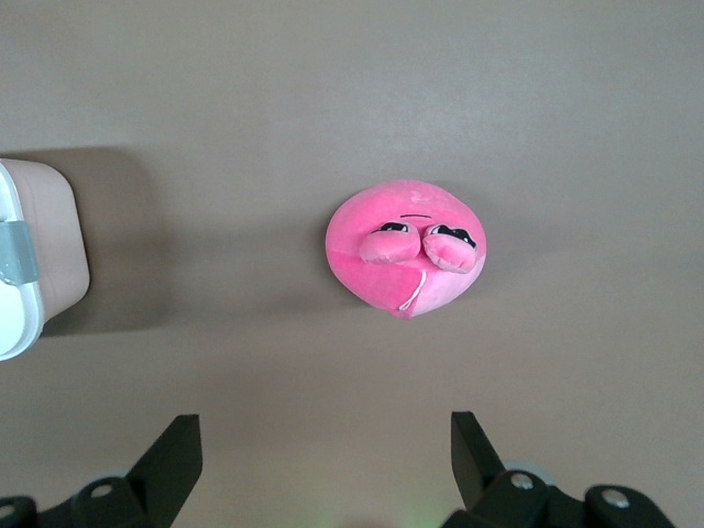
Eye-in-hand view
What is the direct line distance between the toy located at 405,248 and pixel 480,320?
Approximately 26.7 cm.
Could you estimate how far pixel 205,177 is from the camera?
Approximately 55.9 cm.
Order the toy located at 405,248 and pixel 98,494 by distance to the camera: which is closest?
Pixel 98,494.
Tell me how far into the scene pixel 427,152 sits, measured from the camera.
Approximately 54.9 cm.
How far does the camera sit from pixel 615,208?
Approximately 56.2 cm.
